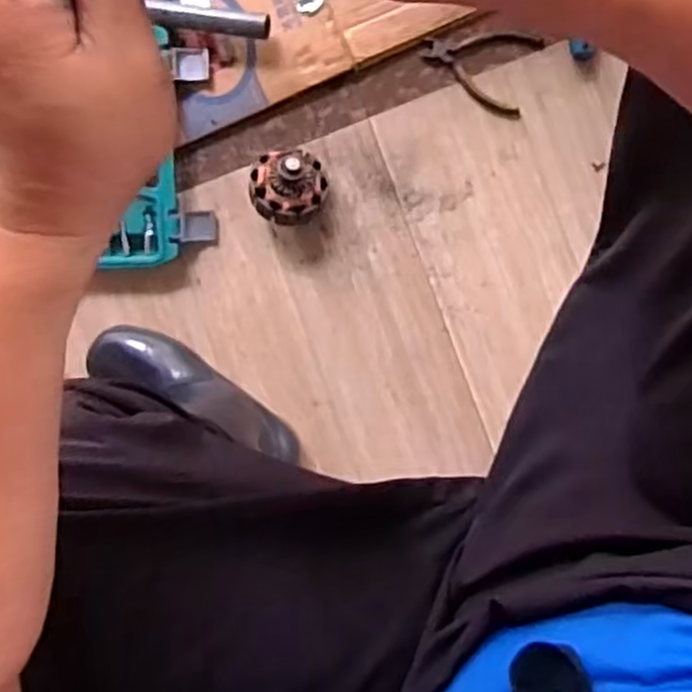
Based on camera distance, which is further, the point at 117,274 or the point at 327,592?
the point at 117,274

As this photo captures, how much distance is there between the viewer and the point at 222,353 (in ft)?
2.757

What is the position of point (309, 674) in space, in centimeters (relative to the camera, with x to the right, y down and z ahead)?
(-2.0, 17.6, 44.8)

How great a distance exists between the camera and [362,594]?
48.4cm

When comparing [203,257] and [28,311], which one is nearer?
[28,311]

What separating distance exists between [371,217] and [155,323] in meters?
0.261

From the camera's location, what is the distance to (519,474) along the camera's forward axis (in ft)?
1.679

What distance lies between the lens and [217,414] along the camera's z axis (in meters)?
0.747

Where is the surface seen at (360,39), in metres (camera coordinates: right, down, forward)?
(0.015, -0.313, 0.757)

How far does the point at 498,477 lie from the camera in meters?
0.518

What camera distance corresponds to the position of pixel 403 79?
0.772 meters

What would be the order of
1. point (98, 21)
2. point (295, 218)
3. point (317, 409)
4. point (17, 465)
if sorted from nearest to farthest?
point (98, 21)
point (17, 465)
point (295, 218)
point (317, 409)

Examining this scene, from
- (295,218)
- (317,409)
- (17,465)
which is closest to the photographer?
(17,465)

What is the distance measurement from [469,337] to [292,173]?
248 millimetres

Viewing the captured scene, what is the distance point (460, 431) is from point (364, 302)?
0.544 feet

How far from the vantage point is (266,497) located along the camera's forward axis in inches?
17.59

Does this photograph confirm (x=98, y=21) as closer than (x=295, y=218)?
Yes

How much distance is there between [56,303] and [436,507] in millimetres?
334

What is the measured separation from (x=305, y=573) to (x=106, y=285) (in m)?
0.501

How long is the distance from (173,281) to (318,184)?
0.653 ft

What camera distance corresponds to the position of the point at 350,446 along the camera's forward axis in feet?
2.752

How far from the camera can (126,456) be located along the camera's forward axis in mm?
444

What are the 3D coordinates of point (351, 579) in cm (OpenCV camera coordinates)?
(0.3, 13.5, 48.0)
